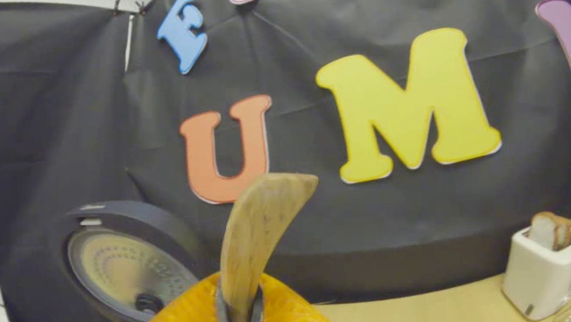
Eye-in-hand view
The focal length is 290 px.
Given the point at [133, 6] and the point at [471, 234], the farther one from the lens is the point at [133, 6].
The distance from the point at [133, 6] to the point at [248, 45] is 41.4 in.
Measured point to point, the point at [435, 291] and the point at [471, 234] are 7.2 in apart.
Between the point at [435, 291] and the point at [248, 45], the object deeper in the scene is the point at [248, 45].
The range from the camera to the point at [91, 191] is 35.5 in.
